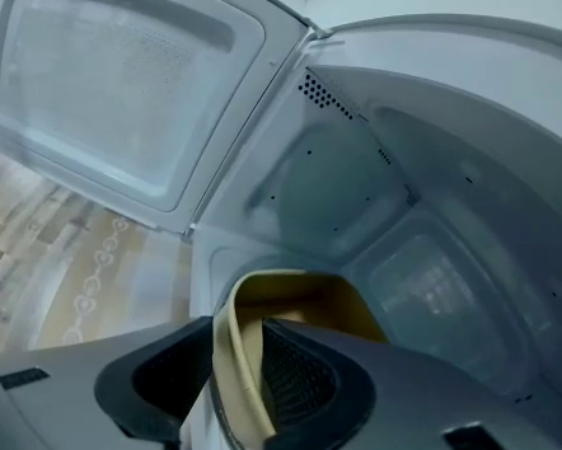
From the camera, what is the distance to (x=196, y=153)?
0.168 m

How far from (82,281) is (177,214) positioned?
0.129 m

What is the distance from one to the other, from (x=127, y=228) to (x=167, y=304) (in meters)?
0.110

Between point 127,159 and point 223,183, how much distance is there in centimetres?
10.5

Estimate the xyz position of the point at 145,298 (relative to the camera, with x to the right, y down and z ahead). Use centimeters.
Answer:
(-13.9, 7.9, 16.4)

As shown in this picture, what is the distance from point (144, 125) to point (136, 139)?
0.056 ft

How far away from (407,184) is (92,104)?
0.393 meters

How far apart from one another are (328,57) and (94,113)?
0.679 feet

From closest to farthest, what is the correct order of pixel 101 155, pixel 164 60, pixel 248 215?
pixel 164 60, pixel 101 155, pixel 248 215

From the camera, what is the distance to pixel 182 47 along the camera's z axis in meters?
0.107

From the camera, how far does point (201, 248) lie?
20.4cm

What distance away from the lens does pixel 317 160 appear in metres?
0.210

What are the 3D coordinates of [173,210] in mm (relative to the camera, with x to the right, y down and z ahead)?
(-125, -17, 202)

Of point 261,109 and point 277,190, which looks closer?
point 261,109

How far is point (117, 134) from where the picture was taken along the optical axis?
130mm

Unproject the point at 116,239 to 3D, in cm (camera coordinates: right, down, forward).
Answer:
(-19.1, 1.8, 17.5)

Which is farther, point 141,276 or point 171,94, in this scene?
point 141,276

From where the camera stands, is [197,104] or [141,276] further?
[141,276]

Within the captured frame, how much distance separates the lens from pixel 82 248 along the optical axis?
13.9 centimetres

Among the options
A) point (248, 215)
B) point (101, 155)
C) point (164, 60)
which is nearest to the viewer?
point (164, 60)

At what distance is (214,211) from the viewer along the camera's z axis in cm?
21.4

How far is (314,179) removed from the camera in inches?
9.02

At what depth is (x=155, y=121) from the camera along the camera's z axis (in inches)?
5.35
